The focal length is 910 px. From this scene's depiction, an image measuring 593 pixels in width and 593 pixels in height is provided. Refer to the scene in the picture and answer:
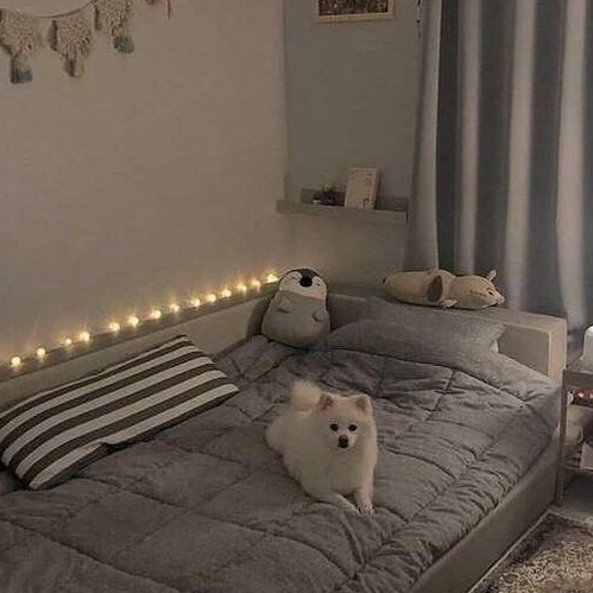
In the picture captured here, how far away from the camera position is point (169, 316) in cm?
349

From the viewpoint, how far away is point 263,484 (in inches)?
99.6

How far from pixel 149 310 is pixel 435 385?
44.5 inches

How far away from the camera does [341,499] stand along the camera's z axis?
2.38 meters

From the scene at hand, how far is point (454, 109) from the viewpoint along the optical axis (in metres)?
3.55

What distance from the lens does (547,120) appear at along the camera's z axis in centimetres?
333

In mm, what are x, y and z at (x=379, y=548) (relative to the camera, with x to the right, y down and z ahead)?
(206, 624, 2257)

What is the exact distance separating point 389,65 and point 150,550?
226 cm

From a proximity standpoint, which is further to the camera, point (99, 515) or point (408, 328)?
point (408, 328)

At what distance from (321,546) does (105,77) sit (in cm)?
184

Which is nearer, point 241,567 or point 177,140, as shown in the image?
point 241,567

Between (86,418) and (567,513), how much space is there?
1.59 metres

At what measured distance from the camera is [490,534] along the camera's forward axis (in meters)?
2.60

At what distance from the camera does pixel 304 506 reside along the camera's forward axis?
93.8 inches

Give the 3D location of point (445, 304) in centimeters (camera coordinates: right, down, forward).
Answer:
(56, 3, 342)

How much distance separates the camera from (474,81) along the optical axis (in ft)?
11.2

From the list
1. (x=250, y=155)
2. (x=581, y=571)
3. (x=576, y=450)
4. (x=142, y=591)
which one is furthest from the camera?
(x=250, y=155)

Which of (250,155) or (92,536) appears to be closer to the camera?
(92,536)

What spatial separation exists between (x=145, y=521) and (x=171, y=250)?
1410 millimetres

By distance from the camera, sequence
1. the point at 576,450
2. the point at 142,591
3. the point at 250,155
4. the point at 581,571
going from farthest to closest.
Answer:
the point at 250,155 → the point at 576,450 → the point at 581,571 → the point at 142,591

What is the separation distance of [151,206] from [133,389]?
2.57 ft

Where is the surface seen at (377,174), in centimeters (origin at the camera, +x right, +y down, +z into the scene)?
(34, -51, 378)

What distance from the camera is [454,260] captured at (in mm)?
3621
